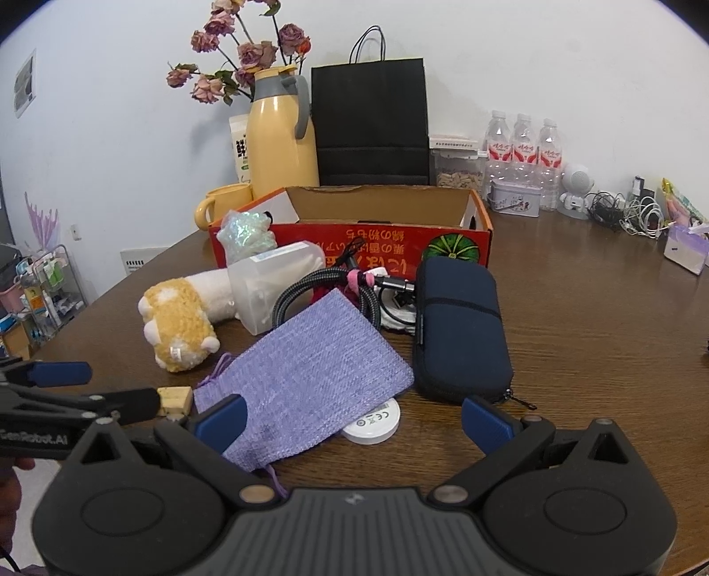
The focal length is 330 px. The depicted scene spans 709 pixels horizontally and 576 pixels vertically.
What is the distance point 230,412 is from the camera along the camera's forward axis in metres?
0.113

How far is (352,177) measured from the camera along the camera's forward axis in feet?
2.218

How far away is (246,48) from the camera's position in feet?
1.508

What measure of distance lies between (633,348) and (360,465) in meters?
0.283

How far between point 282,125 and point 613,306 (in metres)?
0.594

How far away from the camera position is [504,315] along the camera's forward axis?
299 mm

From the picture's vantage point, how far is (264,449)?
0.593 feet

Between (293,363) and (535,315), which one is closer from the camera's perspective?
(293,363)

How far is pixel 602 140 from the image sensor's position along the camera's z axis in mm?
543

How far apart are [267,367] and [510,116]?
75.8 cm

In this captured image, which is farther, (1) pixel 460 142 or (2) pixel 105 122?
(2) pixel 105 122

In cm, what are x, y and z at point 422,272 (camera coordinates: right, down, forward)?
(5.7, -4.1, 27.6)

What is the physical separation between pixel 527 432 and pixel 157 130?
47.64 inches

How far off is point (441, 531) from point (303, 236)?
12.93 inches

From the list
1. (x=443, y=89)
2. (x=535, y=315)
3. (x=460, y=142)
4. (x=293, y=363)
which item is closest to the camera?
(x=293, y=363)

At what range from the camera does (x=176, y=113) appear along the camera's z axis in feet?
2.520

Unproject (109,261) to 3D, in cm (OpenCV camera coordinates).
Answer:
(-112.1, -26.9, 118.3)

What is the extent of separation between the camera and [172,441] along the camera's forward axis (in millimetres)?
72

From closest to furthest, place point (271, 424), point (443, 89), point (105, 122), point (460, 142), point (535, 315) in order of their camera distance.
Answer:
point (271, 424) < point (535, 315) < point (460, 142) < point (443, 89) < point (105, 122)

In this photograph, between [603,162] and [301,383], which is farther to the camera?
[603,162]

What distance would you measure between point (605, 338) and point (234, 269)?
14.19 inches

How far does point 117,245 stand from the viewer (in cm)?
111.8

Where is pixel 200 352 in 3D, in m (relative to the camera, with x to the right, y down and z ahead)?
(-0.121, 0.026, 0.238)
